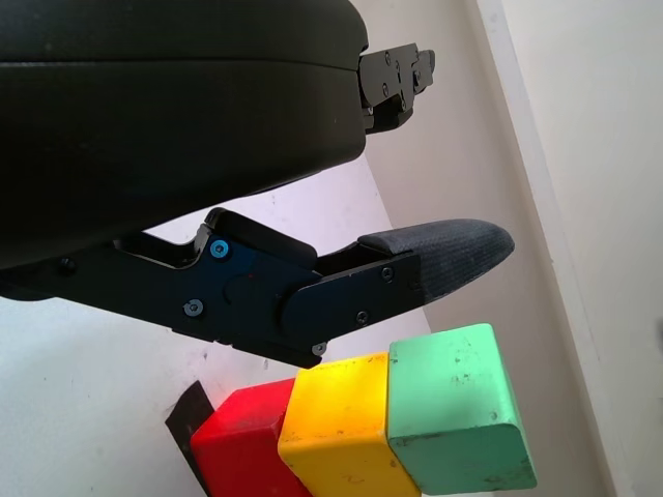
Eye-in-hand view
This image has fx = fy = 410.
distance from camera to the spot at pixel (518, 175): 0.480 meters
line length the red block at (244, 446) to the spot at pixel (518, 175): 0.444 meters
depth of the red block at (244, 446): 0.153 meters
farther from viewpoint the spot at pixel (355, 452) vs the spot at pixel (541, 255): the spot at pixel (541, 255)
the spot at pixel (332, 430) depth: 0.139 meters
depth of the spot at pixel (150, 348): 0.159 meters
